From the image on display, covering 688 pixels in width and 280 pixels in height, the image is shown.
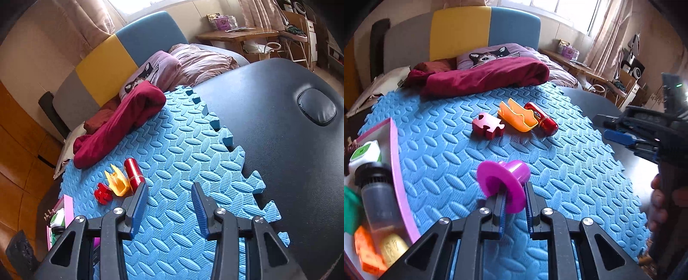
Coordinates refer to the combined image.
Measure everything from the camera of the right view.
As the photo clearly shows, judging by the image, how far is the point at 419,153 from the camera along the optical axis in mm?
150

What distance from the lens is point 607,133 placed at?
0.592 feet

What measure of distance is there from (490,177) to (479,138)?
0.097 metres

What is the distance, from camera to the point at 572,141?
22.5cm

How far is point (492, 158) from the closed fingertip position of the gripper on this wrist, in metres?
0.055

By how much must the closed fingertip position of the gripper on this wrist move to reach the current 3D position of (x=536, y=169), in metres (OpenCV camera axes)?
(0.030, -0.010, 0.042)

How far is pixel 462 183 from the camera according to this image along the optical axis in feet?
0.465

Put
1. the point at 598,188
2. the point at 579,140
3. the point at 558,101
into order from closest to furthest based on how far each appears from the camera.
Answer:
the point at 598,188, the point at 579,140, the point at 558,101

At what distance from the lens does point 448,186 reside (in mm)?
135

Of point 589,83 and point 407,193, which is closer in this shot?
point 407,193

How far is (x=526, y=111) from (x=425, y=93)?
0.739 ft

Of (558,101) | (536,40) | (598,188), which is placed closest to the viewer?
(598,188)

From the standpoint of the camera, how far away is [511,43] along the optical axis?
0.604m

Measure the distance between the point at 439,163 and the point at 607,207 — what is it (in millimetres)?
249

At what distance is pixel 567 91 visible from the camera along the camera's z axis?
0.397 meters

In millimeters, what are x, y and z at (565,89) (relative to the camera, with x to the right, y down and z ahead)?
(174, -208, 398)

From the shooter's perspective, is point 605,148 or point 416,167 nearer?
point 416,167

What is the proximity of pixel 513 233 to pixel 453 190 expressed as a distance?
0.082 meters

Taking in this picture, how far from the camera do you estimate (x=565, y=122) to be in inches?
10.11

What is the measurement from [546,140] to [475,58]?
625 millimetres

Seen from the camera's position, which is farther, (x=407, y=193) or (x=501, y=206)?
(x=407, y=193)

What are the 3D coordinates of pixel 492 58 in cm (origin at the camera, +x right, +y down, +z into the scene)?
(-11.4, -45.8, 53.5)

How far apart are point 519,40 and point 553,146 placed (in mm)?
883

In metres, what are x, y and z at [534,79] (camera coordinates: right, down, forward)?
(0.051, -0.181, 0.302)

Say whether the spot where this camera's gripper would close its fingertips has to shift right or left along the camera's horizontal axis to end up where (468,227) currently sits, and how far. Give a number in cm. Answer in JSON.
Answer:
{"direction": "left", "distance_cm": 2.4}

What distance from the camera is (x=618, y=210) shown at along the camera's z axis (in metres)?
0.153

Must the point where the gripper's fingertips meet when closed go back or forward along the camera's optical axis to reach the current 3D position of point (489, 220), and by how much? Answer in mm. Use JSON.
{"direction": "back", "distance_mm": 59}
